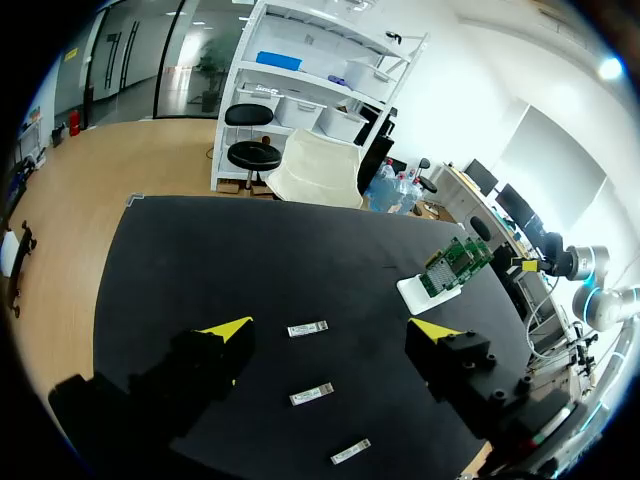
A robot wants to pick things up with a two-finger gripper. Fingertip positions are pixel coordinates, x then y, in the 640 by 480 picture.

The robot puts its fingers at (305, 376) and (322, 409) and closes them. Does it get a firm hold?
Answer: Yes

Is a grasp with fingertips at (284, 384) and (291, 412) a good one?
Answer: No

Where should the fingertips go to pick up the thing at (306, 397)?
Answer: [[305, 382], [316, 406]]

